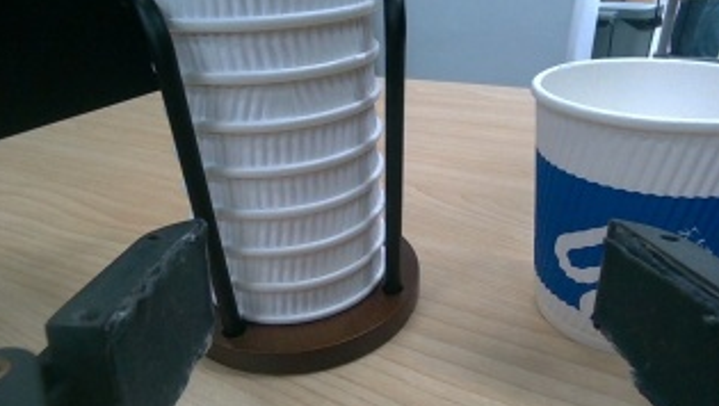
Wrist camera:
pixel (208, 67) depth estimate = 146mm
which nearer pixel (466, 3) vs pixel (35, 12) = pixel (35, 12)
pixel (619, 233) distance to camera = 85mm
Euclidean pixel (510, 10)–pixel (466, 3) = 152mm
